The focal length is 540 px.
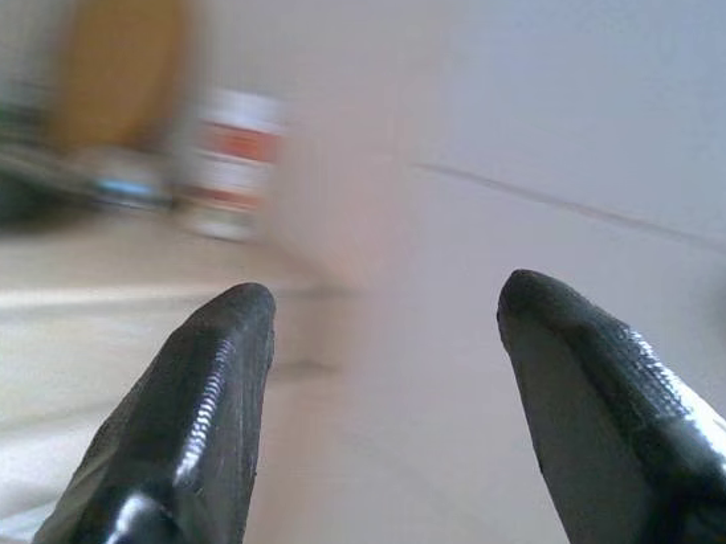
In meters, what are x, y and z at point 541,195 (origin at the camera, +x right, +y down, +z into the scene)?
(0.117, -0.051, 0.357)

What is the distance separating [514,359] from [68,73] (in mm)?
877

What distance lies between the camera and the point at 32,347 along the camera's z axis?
0.827 ft

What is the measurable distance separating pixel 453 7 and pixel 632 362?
1.345 feet

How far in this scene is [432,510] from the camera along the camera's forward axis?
1.223 ft

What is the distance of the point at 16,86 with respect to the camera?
2.621ft

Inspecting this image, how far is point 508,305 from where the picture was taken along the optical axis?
0.328ft

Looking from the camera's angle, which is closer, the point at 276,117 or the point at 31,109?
the point at 276,117

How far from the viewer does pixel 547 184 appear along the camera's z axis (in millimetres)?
355

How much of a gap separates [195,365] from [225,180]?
0.421 metres

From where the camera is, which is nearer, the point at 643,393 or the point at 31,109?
the point at 643,393

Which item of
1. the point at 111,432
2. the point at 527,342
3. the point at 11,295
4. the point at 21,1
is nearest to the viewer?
the point at 111,432

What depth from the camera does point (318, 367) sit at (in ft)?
1.423

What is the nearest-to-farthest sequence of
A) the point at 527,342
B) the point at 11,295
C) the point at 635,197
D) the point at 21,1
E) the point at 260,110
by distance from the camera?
the point at 527,342
the point at 11,295
the point at 635,197
the point at 260,110
the point at 21,1

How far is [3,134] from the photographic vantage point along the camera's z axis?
2.445 ft

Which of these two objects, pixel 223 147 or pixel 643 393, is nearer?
pixel 643 393

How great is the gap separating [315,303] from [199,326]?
33.9 cm

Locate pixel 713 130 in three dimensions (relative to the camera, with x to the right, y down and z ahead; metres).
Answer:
(0.192, -0.078, 0.298)

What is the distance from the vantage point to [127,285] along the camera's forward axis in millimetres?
309

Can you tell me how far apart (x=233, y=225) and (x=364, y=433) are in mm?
209

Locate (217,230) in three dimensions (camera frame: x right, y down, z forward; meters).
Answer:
(-0.129, -0.037, 0.471)

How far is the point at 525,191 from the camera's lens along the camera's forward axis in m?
0.365

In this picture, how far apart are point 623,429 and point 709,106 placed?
0.309m
